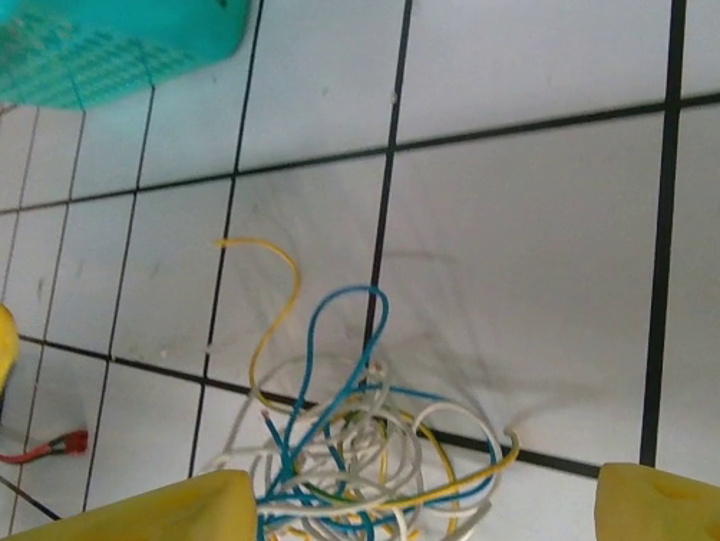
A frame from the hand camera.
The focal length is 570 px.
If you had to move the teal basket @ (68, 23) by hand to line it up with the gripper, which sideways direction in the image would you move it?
right
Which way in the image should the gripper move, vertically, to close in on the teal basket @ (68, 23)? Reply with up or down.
up
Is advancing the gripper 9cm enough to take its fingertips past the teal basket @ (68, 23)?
no
